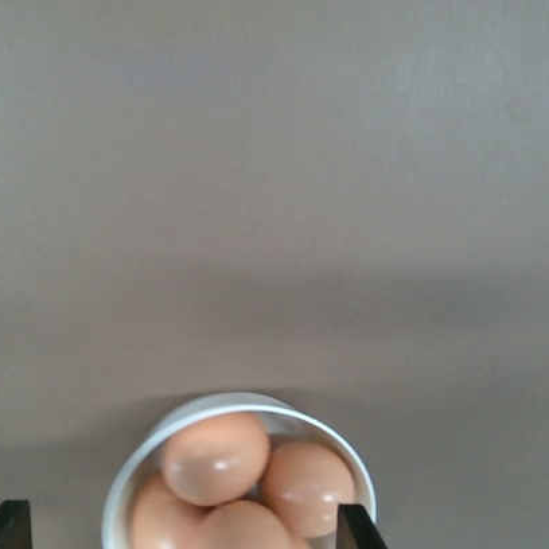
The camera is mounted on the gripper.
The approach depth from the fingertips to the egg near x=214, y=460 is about 47 millimetres.
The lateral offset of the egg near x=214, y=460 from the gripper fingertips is 8 millimetres to the right.
